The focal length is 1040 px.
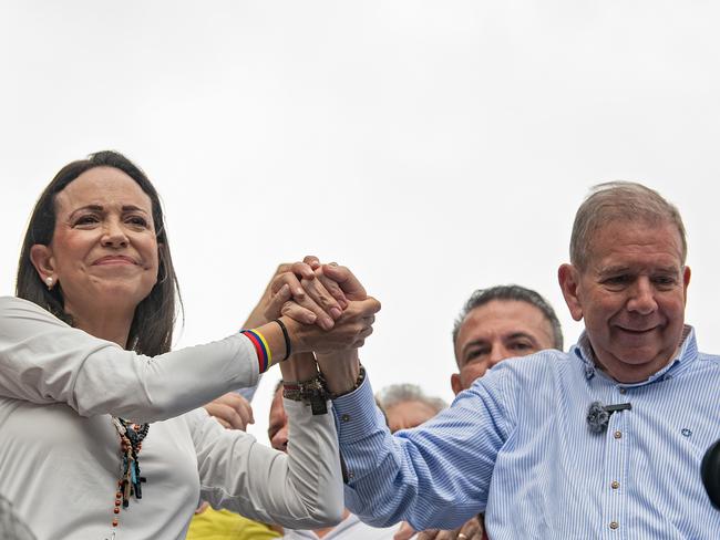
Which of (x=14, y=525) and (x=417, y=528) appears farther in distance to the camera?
(x=417, y=528)

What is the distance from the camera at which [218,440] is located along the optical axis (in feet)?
11.7

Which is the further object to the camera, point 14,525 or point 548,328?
point 548,328

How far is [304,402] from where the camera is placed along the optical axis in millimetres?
3496

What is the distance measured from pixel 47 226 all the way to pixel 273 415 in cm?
225

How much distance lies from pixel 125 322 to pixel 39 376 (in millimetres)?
565

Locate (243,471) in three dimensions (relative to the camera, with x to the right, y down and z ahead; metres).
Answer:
(-0.39, 0.68, 3.47)

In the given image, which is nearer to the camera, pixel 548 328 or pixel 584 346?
pixel 584 346

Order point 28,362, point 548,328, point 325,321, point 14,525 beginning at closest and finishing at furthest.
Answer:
point 14,525
point 28,362
point 325,321
point 548,328

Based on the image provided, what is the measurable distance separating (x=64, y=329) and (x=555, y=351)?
77.7 inches

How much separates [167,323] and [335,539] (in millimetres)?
1758

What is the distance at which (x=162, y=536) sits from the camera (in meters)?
3.02

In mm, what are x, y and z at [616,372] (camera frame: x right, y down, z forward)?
(924, 369, 3738)

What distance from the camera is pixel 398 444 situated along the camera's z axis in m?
3.68

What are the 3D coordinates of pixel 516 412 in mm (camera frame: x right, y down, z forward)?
(587, 533, 3883)

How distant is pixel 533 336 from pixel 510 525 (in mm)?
1729

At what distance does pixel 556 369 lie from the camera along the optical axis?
3949 millimetres

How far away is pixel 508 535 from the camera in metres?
3.55

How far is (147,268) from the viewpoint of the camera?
343 cm

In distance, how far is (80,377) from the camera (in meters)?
2.86

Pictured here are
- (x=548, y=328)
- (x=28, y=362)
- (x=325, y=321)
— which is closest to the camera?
(x=28, y=362)

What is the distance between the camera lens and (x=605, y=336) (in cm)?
369

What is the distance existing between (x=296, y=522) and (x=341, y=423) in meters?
0.38
